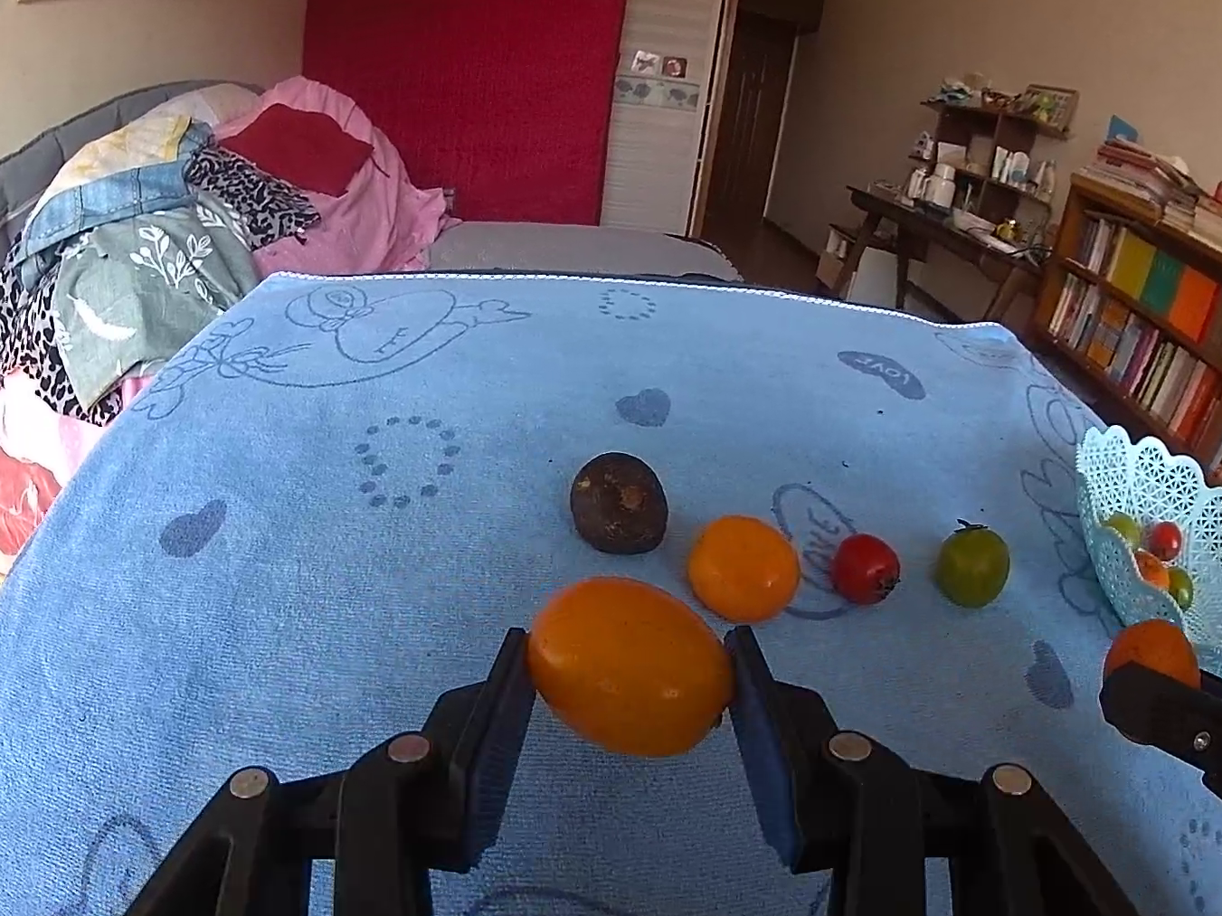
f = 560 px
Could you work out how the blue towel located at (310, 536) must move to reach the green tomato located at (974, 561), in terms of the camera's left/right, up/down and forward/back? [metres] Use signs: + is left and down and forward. -0.277, 0.011, 0.007
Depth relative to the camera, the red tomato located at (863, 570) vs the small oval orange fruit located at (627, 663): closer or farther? farther
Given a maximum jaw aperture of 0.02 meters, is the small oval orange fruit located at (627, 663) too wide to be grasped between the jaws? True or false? true
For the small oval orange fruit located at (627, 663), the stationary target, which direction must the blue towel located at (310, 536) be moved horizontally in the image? right
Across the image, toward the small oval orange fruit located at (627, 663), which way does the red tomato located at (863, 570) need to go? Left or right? left
